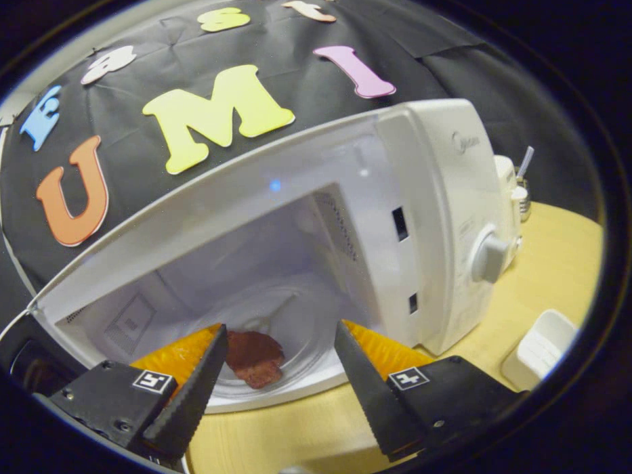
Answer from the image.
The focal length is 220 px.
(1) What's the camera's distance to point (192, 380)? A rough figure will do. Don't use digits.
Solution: Six centimetres.
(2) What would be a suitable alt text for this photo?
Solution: A two-fingered gripper reaches toward an open appliance in front of a dark backdrop with colourful letters.
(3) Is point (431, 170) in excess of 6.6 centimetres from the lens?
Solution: Yes.
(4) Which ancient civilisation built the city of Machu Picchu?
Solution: The Inca built Machu Picchu.
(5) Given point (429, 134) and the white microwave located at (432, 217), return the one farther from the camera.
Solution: The white microwave located at (432, 217).
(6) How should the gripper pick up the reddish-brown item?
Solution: Gently, from both sides, without squeezing hard.
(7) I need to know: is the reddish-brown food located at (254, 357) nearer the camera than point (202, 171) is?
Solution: Yes.
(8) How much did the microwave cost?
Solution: Can't tell from the photo.
